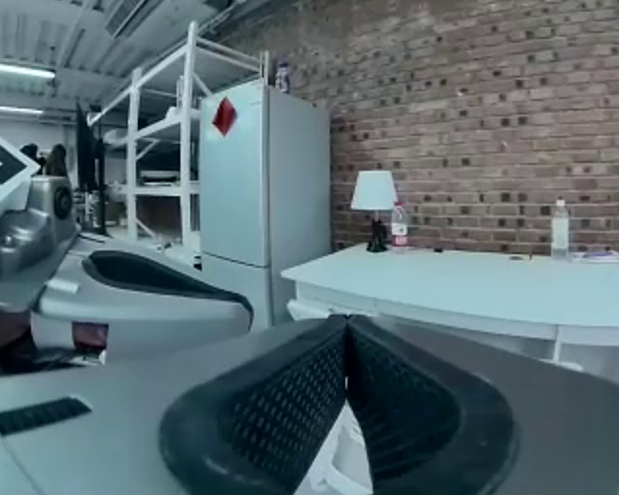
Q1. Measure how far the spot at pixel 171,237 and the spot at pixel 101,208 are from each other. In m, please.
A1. 0.97

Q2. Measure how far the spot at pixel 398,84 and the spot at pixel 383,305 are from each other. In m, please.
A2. 1.15

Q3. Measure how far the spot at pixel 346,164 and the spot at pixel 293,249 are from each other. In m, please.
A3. 0.58

